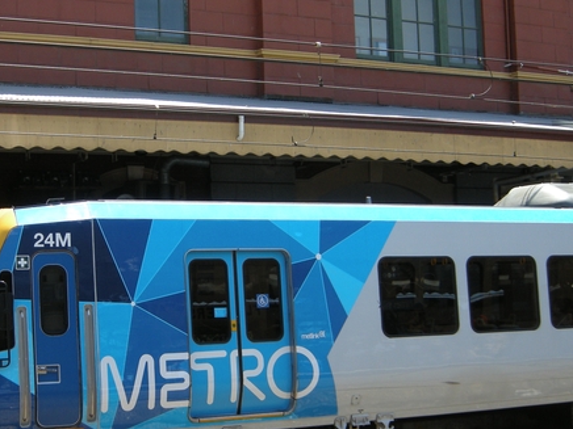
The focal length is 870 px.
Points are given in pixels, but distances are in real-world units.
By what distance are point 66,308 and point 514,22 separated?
12124 mm

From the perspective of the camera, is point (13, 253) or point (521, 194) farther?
point (521, 194)

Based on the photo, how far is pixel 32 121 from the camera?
11.0 metres

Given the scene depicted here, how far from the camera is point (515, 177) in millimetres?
15849

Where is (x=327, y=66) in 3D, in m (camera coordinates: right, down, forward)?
(0.69, -2.53, 15.30)

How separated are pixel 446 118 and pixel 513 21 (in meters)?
4.05

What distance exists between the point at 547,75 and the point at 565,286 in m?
7.77

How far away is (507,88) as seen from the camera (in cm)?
1705

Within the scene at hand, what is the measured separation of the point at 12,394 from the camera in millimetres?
7541

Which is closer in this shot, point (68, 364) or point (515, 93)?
point (68, 364)

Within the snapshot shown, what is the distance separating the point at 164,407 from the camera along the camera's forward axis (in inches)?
319

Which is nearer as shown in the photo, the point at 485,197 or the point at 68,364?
the point at 68,364

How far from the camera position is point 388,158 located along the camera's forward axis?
13.2 m

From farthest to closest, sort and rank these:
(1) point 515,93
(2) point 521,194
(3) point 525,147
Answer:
(1) point 515,93, (3) point 525,147, (2) point 521,194

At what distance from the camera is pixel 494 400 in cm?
996

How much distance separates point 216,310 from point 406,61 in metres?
9.15

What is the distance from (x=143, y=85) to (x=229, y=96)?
57.7 inches

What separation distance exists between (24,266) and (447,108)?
10.4 m

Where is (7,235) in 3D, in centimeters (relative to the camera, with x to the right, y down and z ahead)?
(-253, 19, 775)

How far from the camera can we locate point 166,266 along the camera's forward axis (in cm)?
829

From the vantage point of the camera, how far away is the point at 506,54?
17280mm

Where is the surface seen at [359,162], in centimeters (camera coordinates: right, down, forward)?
(129, -93, 1591)

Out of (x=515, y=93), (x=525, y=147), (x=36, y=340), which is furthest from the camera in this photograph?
(x=515, y=93)
